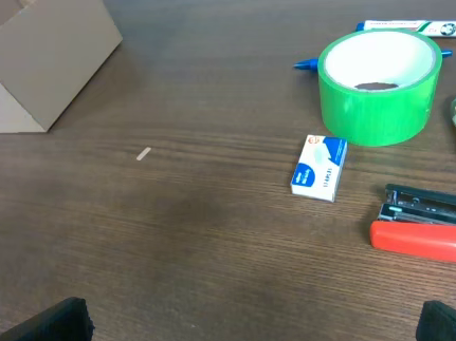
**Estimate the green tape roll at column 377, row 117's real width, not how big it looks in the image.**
8.3 centimetres

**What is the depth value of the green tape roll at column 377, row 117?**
25.2 centimetres

